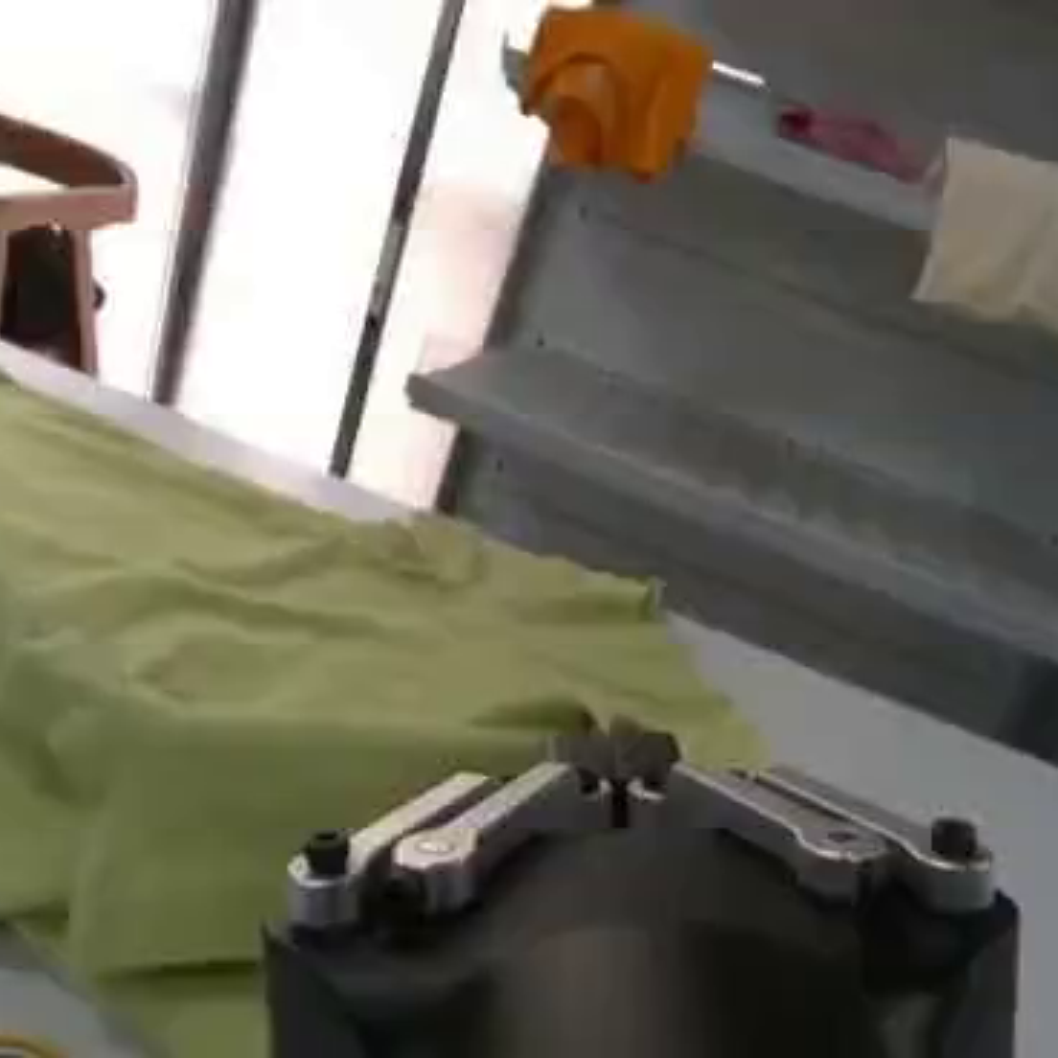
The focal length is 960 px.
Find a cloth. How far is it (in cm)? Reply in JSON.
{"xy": [1039, 228], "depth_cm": 91.5}
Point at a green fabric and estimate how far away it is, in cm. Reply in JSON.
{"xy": [47, 671], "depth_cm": 27.5}
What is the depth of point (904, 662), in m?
1.40
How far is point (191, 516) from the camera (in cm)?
45.6
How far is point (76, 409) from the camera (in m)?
0.51
